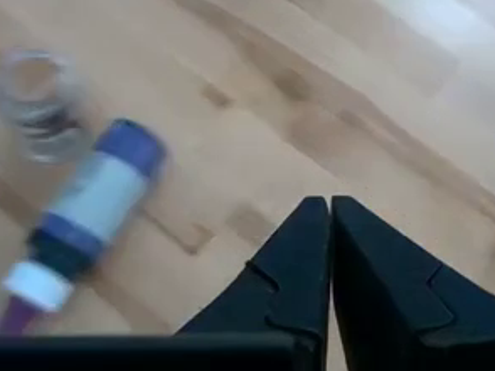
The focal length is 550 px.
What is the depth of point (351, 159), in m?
0.330
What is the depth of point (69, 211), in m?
0.254
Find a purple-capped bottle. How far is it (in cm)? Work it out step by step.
Pixel: (83, 220)
Endpoints: (45, 211), (101, 252)
Span in pixels = √((101 - 45)² + (252 - 211)²) = 69 px
Real span ≈ 3.2 cm
Depth = focal length × real span / span in pixels = 550 × 3.2 / 69 = 25.5 cm
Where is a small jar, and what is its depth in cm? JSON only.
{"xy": [34, 81], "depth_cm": 25.5}
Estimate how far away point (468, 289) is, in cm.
6.8
